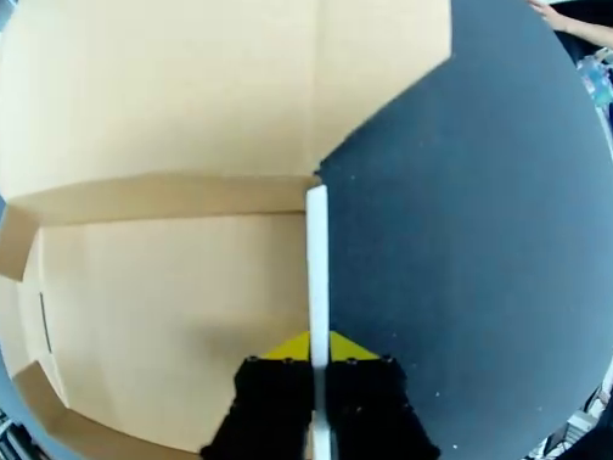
Q: what is distance of the side wall near (316, 250) to the camera
(Unit: inches)
A: 2.9 inches
Q: In three-dimensional space, how far apart are the side wall near (316, 250) and point (446, 280), in inches?
A: 3.2 inches
Q: At what distance from the camera does point (275, 211) appear, in inches?
A: 4.2 inches
Q: What's the depth to point (279, 195), in inches?
A: 4.1 inches
Q: Check whether the distance from the camera to point (453, 115) is below 9.4 inches.
A: Yes
